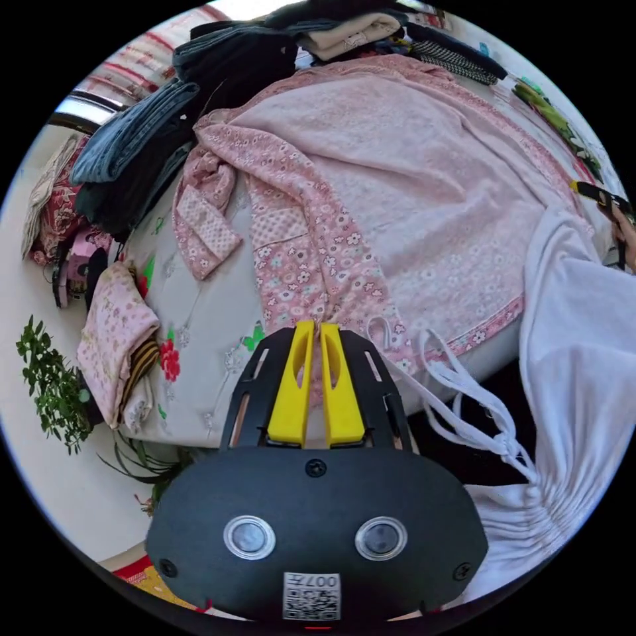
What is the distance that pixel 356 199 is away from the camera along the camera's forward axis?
18.5cm

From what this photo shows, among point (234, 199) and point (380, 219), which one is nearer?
point (380, 219)

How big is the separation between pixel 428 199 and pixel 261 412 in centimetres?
25.0

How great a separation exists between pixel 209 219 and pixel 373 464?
1.110 feet

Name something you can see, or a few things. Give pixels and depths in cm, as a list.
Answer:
- pink floral jacket [397, 192]: 17.3 cm

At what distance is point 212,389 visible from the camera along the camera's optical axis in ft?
0.83

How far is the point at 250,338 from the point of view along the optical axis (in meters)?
0.23

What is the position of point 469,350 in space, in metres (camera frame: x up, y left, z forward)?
(-0.028, -0.157, 0.159)

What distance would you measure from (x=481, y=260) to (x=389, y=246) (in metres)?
0.10

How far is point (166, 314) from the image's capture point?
0.29 m

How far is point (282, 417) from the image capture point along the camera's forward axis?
6.6cm

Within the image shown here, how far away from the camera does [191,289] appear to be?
271mm

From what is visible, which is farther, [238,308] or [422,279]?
[238,308]

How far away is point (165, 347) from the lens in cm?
29.5

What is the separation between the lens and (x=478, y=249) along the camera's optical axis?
0.15 meters

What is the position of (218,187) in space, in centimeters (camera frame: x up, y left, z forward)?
(22.3, 16.7, 23.0)

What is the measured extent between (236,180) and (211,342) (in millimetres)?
280
